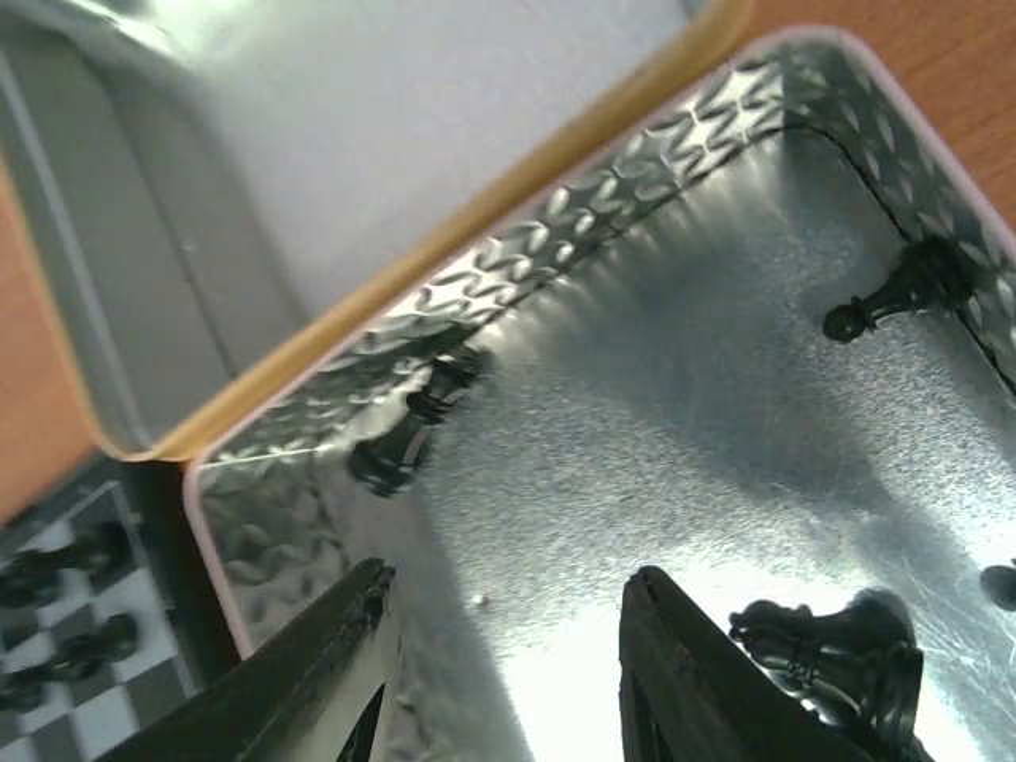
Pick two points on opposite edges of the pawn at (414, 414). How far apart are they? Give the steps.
True size ≈ 4.8 cm
Edge pixels: (368, 487), (454, 354)
Apparent size = √((454 − 368)² + (487 − 354)²) = 158 px
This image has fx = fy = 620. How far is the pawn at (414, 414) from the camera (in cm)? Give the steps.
Depth = focal length × true size / apparent size = 620 × 4.8 / 158 = 18.8 cm
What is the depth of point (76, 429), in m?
0.25
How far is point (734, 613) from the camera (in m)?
0.15
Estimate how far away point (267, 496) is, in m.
0.17
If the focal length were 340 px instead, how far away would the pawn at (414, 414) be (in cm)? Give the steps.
Depth = focal length × true size / apparent size = 340 × 4.8 / 158 = 10.3 cm
